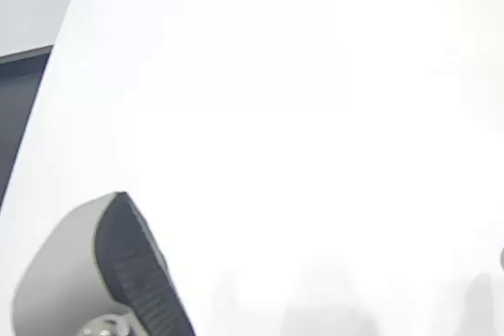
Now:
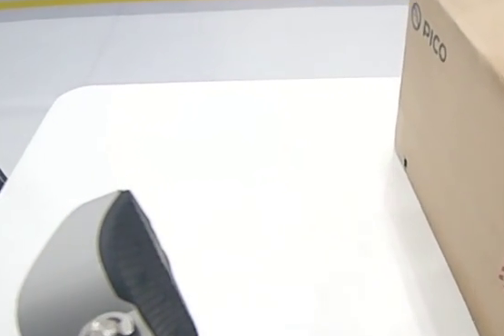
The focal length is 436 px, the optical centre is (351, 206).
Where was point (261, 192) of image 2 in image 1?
out of view
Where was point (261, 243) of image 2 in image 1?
out of view
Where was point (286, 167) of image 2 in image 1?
out of view
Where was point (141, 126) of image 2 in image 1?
out of view
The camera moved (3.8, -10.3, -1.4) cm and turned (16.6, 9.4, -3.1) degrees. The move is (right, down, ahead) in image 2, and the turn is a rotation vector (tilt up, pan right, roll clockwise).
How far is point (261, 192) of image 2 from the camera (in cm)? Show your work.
In image 1: out of view, so can't triangulate
Estimated depth ≈ 37.5 cm
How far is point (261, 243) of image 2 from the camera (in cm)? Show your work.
In image 1: out of view, so can't triangulate
Estimated depth ≈ 33.9 cm
